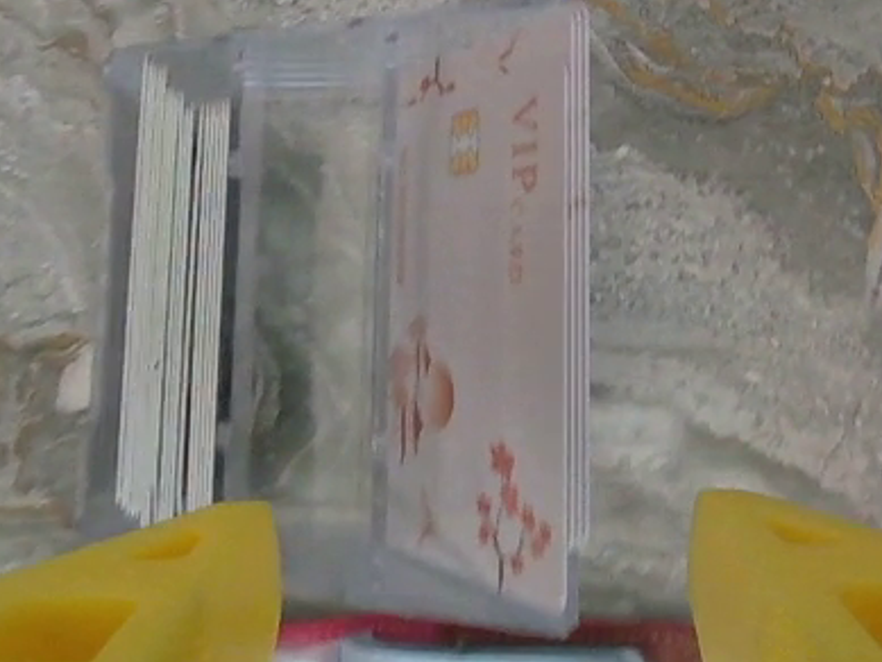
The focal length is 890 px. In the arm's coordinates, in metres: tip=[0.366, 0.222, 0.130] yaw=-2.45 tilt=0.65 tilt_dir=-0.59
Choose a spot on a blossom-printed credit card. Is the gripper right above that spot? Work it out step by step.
Blossom-printed credit card: pixel (484, 452)
Going straight down, the gripper lands at: (545, 483)
Offset right in the picture: about -0.012 m
Offset up in the picture: about 0.003 m
Picture right, in the arm's axes = (cos(yaw), sin(yaw)) = (cos(-2.45), sin(-2.45)) = (-0.770, -0.638)
Picture up, in the arm's axes = (-sin(yaw), cos(yaw)) = (0.638, -0.770)
Move = offset right * picture right + offset up * picture up = -0.012 * (-0.770, -0.638) + 0.003 * (0.638, -0.770) = (0.011, 0.005) m
Target = tip + move = (0.366, 0.222) + (0.011, 0.005) = (0.377, 0.227) m
Length of the move = sqrt(0.011^2 + 0.005^2) = 0.012 m
Lined up (within 0.02 m)? 0.012 < 0.02, so yes
